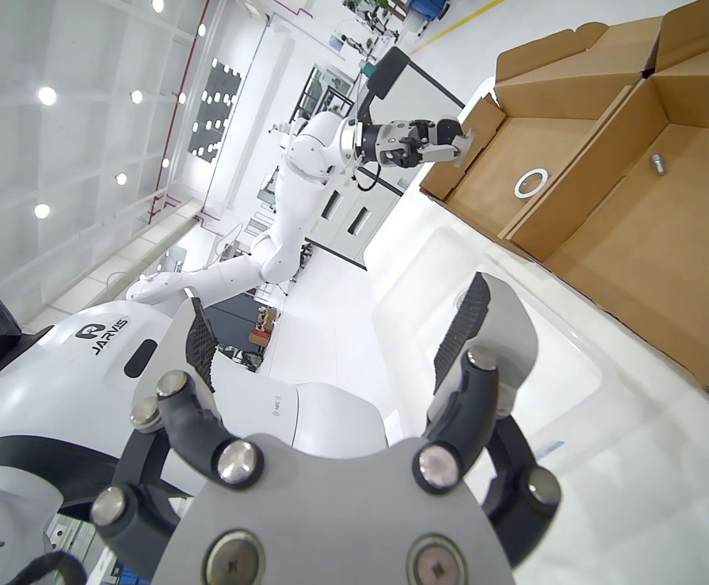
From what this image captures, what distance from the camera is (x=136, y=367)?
371 mm

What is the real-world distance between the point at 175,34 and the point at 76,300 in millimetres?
5227

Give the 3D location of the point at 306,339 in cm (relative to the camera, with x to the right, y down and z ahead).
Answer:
(-48.2, 79.8, 375.2)

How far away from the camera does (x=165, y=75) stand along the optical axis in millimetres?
4765

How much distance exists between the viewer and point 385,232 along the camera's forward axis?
0.852 m

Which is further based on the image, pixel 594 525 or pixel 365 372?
pixel 365 372

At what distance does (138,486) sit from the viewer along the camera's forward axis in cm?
6.1

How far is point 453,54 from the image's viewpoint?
2.804 meters

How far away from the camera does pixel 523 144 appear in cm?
44.0

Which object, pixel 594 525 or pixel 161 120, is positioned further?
pixel 161 120

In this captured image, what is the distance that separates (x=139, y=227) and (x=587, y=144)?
758.9 cm

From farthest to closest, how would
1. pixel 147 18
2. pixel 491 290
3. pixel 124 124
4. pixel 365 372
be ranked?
pixel 124 124
pixel 147 18
pixel 365 372
pixel 491 290

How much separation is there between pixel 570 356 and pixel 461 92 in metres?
2.925

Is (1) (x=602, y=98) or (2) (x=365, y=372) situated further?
(2) (x=365, y=372)

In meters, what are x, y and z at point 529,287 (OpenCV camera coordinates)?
(0.248, 0.006, 0.332)

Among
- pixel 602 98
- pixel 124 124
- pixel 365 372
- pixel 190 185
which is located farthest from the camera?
pixel 190 185

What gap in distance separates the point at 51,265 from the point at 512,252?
6.481 meters

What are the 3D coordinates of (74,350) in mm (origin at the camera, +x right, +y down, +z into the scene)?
(-348, 89, 338)

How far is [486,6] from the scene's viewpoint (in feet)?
8.186

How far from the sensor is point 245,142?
574.4cm

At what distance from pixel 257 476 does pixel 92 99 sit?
5912mm

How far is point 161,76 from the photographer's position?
15.215ft

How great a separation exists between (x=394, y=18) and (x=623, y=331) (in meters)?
5.967
